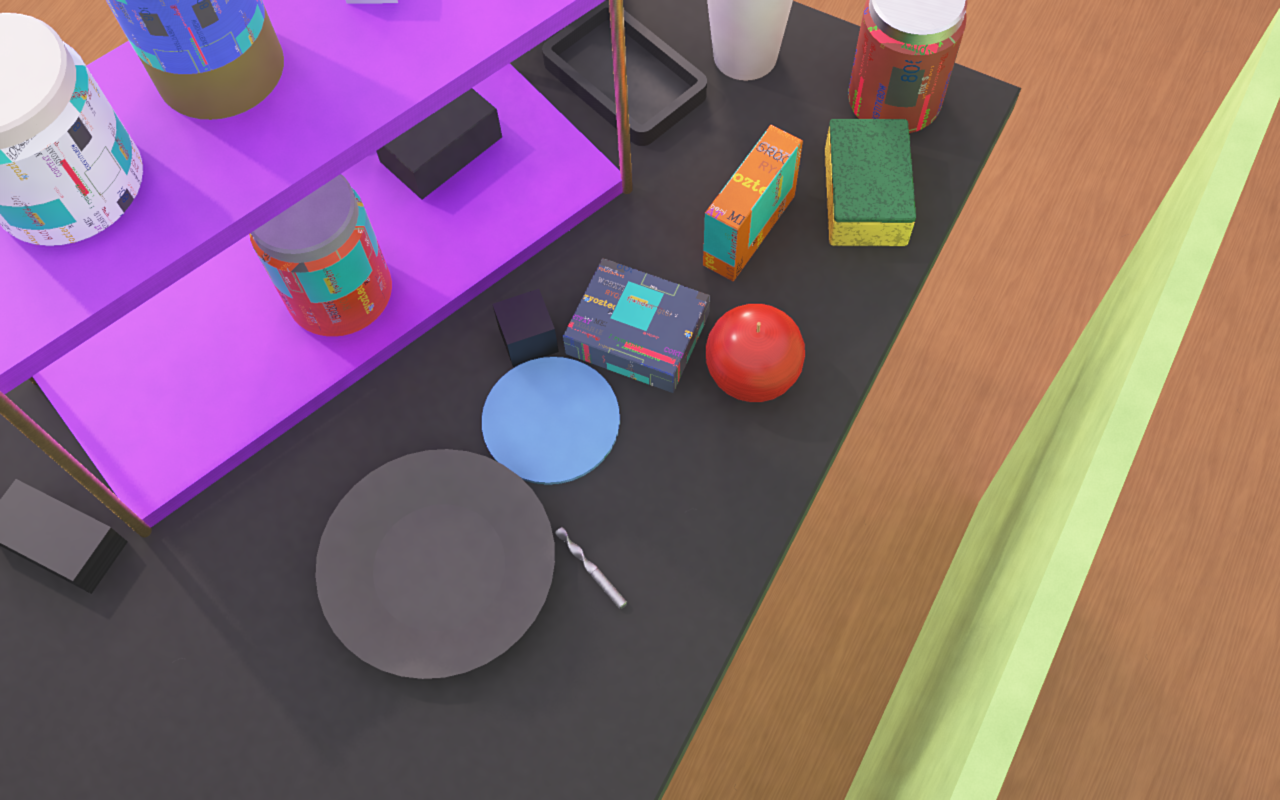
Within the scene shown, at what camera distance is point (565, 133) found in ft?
3.216

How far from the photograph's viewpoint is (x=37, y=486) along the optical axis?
88.1cm

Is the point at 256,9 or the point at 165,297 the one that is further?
the point at 165,297

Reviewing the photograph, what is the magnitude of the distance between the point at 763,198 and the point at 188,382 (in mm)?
427

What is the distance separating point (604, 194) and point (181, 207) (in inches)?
13.54

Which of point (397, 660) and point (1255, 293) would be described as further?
point (1255, 293)

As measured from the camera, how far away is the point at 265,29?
28.14 inches

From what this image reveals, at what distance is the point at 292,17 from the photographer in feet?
2.506

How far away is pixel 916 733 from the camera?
38.80 inches

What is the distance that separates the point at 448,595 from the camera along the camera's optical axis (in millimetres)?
835

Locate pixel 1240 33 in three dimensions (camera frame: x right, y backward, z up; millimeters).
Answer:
(958, -2017, 585)

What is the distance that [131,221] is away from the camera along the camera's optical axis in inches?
27.68

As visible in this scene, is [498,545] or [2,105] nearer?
[2,105]

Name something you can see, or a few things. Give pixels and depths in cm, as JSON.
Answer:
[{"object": "tray", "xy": [649, 69], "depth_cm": 102.2}]

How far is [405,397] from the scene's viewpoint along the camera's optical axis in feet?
2.964

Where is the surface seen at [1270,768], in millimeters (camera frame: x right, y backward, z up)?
(764, -1531, -446)

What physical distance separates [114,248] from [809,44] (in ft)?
1.911

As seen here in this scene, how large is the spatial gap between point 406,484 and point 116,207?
0.268 meters
